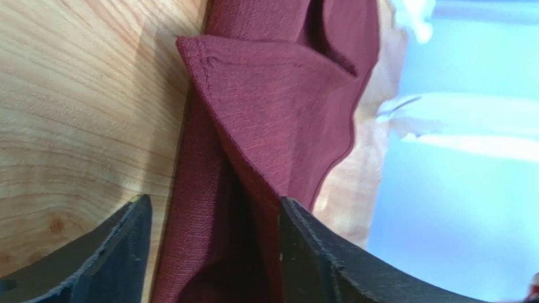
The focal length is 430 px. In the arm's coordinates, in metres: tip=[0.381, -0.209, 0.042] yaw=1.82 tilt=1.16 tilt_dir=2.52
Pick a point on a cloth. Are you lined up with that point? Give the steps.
Cloth: at (281, 59)
Spot straight below the gripper: (140, 192)
Error right in the image ≈ 0.078 m
Error up in the image ≈ 0.049 m
Image right, in the arm's axes = (cos(yaw), sin(yaw)) = (cos(1.82), sin(1.82)) = (-0.247, 0.969)
Image up, in the arm's axes = (-sin(yaw), cos(yaw)) = (-0.969, -0.247)
Move = error right × image right + error up × image up = 0.078 × (-0.247, 0.969) + 0.049 × (-0.969, -0.247) = (-0.067, 0.063) m
Target = tip + move = (0.381, -0.209) + (-0.067, 0.063) = (0.314, -0.146) m
Distance to move = √((-0.067)² + 0.063²) = 0.092 m
Lined up (within 0.02 m)? 0.092 ≥ 0.02, so no
